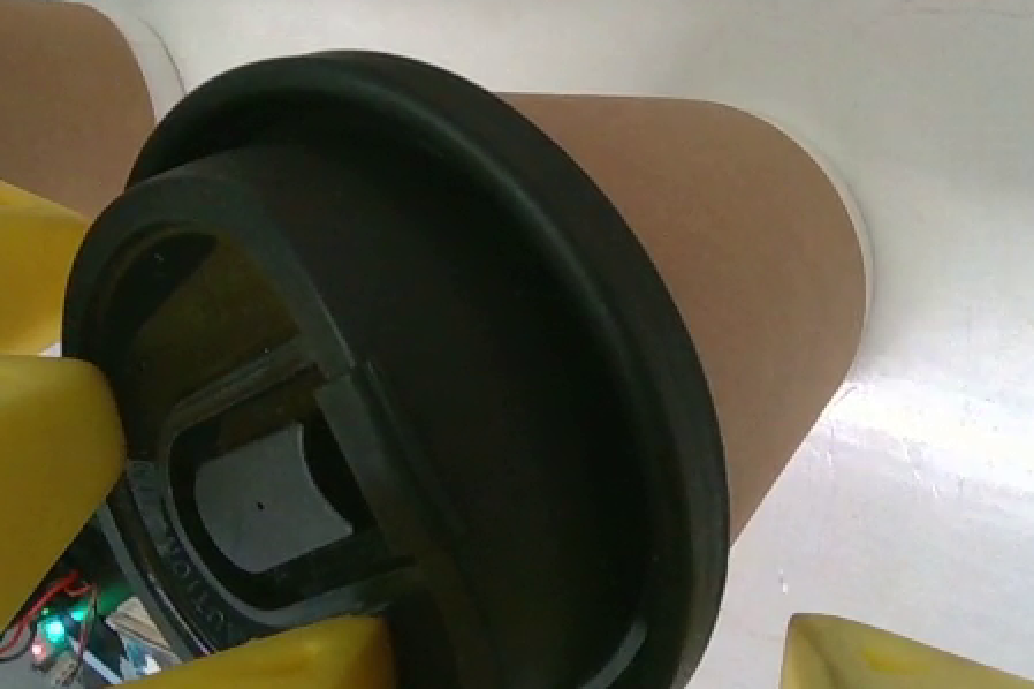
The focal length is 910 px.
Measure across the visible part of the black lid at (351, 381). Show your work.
True size ≈ 7.5 cm
Opposite edges: (104, 214), (711, 625)
Apparent size = √((711 - 104)² + (625 - 214)²) = 733 px
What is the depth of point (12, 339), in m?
0.139
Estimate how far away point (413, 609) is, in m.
0.082
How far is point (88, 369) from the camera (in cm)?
10.3
